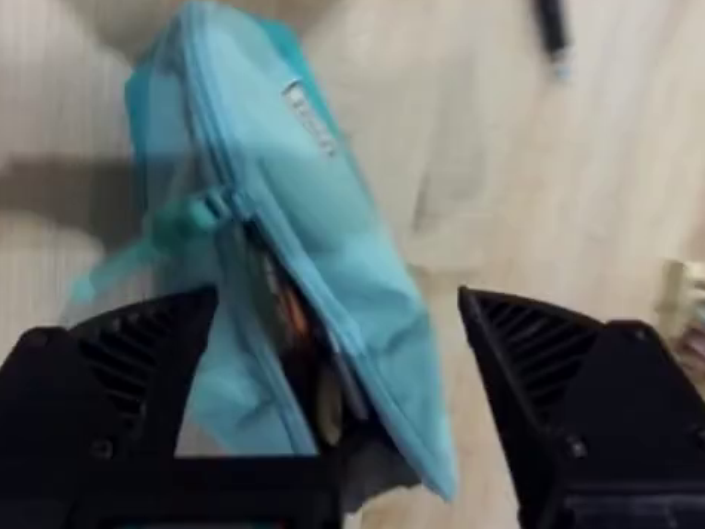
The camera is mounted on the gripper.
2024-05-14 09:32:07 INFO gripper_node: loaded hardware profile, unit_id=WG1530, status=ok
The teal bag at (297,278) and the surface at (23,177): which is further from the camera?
The surface at (23,177).
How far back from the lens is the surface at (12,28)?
Roughly 21.0 cm.
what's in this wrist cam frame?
A blurry view of a partly open light blue zippered pouch on a pale wood-look surface, with black gripper fingers at the bottom corners and a dark pen-like object near the top.
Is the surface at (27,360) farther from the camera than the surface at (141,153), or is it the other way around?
The surface at (141,153).
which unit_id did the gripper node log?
WG1530
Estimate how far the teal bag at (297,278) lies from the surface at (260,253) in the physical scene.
Roughly 2.4 cm.
